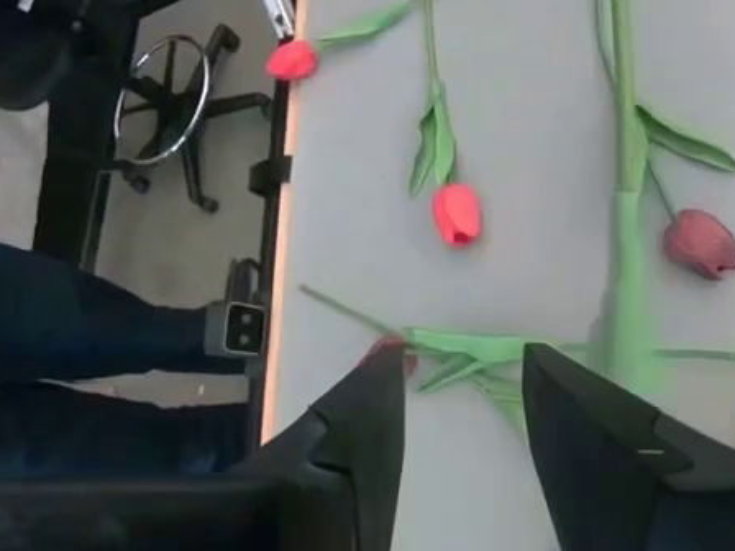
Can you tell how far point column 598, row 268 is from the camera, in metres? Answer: Around 0.347 m
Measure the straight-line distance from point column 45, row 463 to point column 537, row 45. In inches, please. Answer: Around 31.4 in
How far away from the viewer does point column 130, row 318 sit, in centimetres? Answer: Around 90.6 cm
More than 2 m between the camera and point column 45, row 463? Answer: No
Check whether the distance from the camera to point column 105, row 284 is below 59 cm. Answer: No
